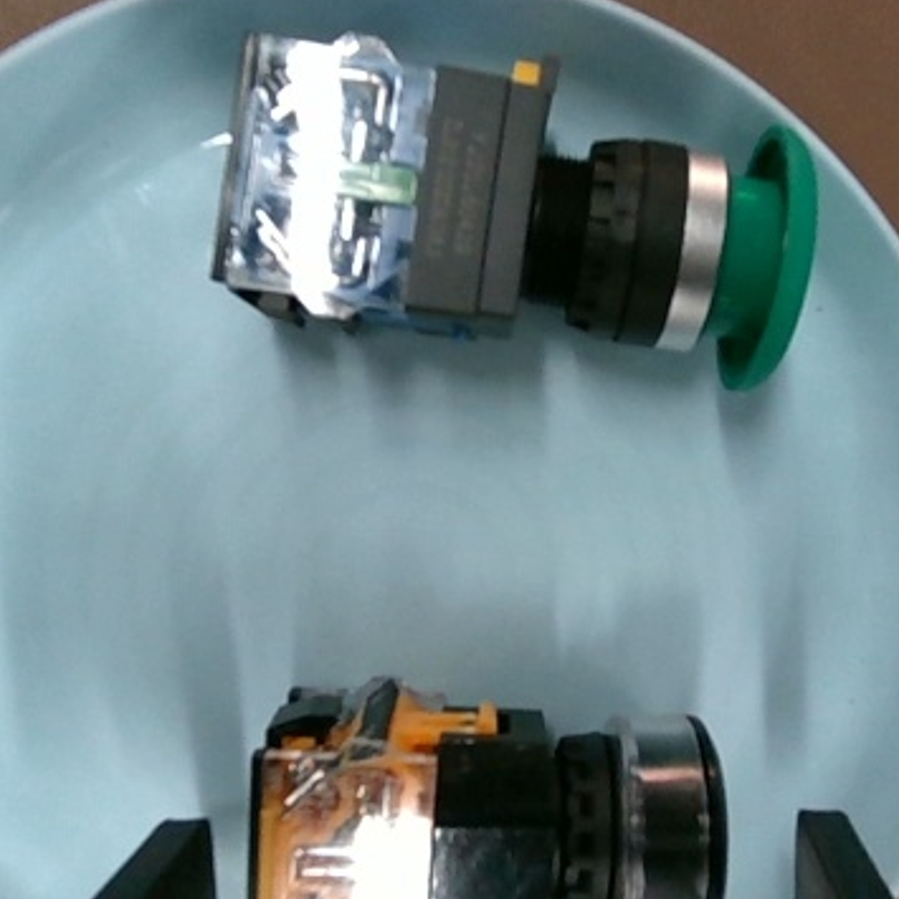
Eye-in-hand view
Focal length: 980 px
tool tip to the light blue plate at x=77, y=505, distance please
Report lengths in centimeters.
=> 8.8 centimeters
